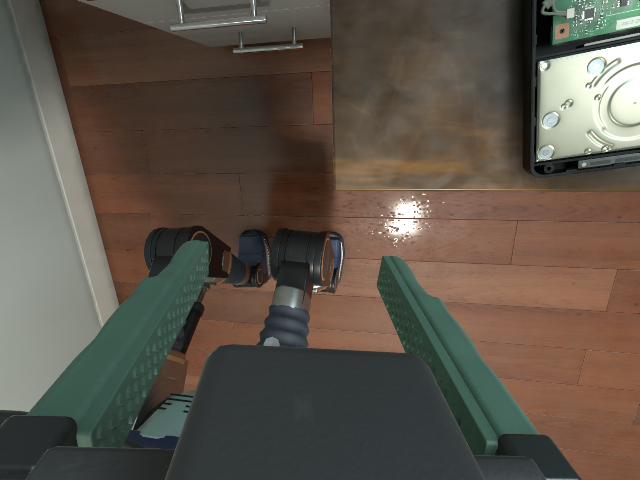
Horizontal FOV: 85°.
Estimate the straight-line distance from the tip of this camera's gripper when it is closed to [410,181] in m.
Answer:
0.177

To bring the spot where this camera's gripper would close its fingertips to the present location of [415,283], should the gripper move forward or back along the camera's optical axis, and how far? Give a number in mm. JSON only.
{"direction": "back", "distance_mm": 24}

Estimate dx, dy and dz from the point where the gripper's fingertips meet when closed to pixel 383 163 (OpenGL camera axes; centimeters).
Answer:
(6.7, 7.8, -13.7)

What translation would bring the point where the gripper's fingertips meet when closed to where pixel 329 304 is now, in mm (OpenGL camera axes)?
(45, -215, -1064)

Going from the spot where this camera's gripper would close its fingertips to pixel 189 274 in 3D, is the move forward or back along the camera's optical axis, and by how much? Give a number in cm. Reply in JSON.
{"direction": "back", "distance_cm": 3.6}

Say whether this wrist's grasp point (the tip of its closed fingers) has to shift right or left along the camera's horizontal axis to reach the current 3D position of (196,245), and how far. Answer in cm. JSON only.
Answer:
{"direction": "left", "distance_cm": 4.2}

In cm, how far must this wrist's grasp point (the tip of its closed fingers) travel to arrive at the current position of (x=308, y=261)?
51.2

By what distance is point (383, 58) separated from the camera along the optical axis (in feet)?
0.911

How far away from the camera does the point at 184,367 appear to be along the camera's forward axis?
694mm

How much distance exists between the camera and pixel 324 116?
1020 millimetres

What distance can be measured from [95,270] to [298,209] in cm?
80.2

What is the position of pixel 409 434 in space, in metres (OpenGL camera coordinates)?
(0.010, -0.021, -0.038)

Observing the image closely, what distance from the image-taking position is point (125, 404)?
0.273 feet

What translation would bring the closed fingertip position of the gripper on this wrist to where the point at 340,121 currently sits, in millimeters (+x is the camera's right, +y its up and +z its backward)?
(29, 113, -132)

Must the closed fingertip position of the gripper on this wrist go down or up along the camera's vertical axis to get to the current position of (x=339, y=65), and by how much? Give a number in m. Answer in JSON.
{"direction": "up", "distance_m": 0.154}

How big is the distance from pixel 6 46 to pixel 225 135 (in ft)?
2.078

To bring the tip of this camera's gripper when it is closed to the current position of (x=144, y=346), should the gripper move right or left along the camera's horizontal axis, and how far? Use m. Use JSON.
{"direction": "left", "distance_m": 0.035}

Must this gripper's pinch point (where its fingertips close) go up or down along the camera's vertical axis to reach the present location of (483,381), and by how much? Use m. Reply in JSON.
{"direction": "down", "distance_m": 0.026}

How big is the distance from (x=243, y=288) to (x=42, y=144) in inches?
30.58

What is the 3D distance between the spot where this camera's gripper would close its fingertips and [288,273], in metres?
0.511
